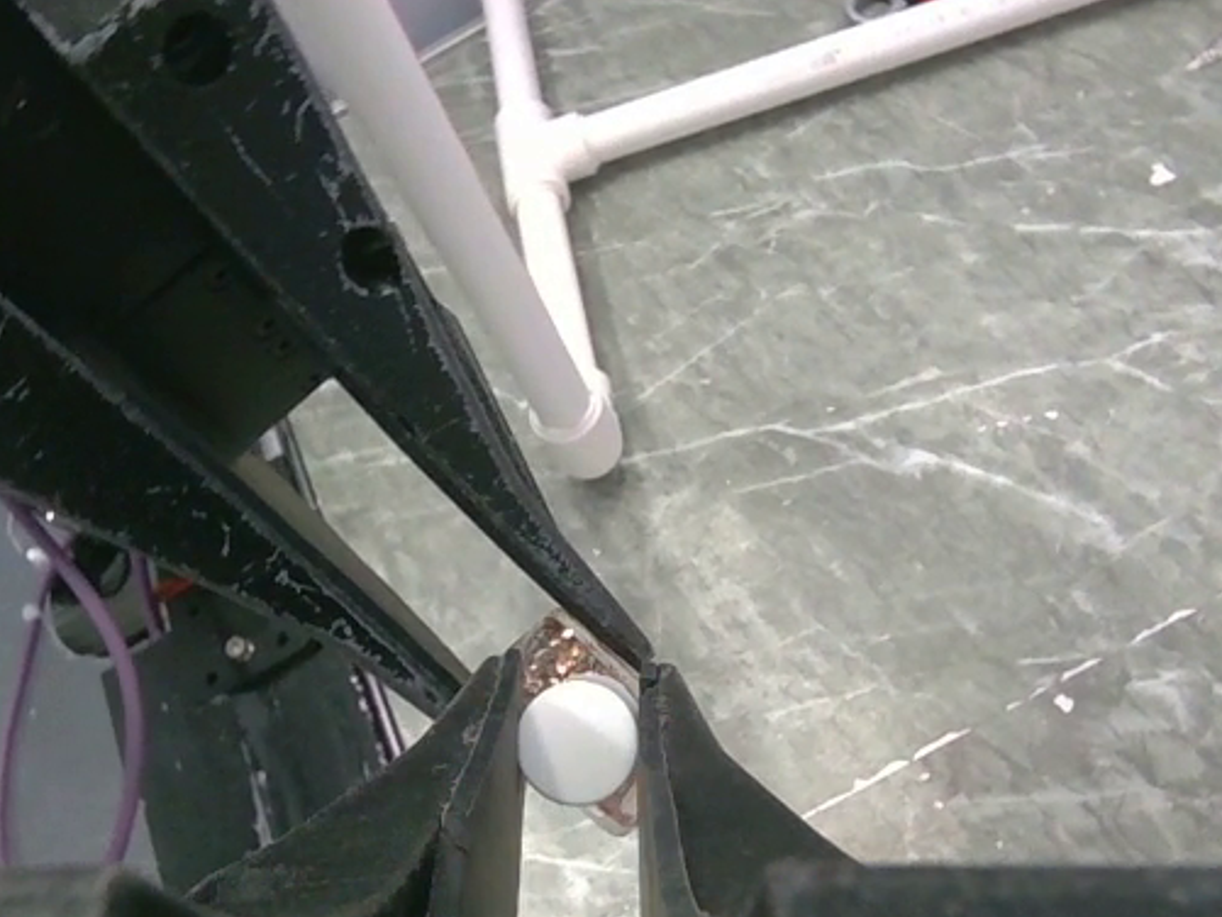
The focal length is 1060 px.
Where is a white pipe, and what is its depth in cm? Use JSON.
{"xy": [440, 196], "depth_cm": 33.2}
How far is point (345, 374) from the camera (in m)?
0.14
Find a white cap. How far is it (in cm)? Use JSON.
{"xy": [576, 730], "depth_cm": 13.3}
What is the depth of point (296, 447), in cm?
56.4
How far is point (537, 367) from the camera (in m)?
0.42
